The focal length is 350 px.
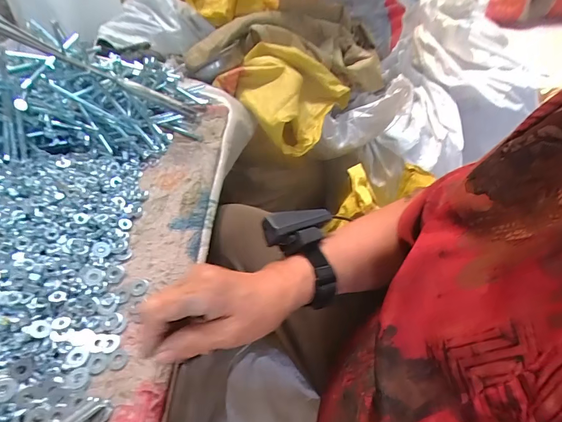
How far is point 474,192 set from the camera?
0.265m

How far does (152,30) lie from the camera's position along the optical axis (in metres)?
0.800

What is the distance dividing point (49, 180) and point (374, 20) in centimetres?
84.5

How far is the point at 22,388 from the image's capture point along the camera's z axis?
0.306 m

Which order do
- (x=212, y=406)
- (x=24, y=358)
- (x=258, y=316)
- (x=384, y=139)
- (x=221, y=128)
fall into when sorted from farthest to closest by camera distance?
(x=384, y=139)
(x=212, y=406)
(x=221, y=128)
(x=24, y=358)
(x=258, y=316)

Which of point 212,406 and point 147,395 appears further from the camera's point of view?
point 212,406

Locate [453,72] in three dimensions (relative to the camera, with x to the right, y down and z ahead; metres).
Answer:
(0.494, -0.395, 0.993)

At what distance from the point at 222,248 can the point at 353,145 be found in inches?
17.12

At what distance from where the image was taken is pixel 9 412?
29.5cm

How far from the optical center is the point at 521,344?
0.194 meters

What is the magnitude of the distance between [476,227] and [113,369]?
0.338m

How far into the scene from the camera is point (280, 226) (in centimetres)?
33.8

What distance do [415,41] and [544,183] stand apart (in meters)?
1.033

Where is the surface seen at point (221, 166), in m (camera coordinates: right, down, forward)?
(-0.085, -0.064, 0.494)

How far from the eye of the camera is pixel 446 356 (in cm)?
22.1

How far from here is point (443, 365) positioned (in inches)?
8.74

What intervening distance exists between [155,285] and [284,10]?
0.598 meters

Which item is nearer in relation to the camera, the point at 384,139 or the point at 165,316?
the point at 165,316

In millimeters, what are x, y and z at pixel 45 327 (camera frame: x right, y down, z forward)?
(-227, 112, 335)

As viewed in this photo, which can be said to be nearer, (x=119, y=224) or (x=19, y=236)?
(x=19, y=236)

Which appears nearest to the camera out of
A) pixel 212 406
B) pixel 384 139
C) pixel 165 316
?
pixel 165 316

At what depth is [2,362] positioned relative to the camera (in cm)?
31.1

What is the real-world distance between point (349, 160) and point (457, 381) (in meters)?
0.635
